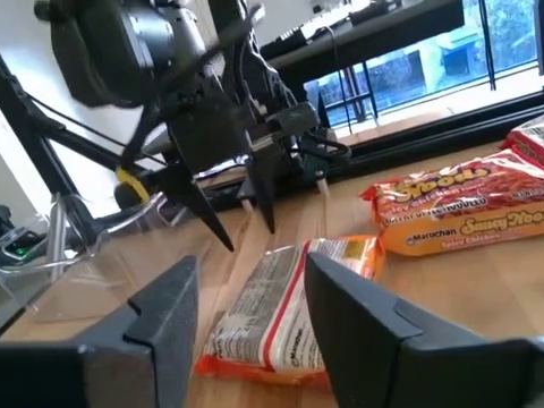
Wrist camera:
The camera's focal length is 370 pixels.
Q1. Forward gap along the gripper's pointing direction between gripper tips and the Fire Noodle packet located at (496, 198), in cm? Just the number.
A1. 15.4

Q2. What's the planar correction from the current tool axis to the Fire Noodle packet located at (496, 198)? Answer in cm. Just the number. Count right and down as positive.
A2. +19.0, +3.3

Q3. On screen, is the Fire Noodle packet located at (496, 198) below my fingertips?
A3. no

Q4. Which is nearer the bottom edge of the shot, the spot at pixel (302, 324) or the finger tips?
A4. the spot at pixel (302, 324)

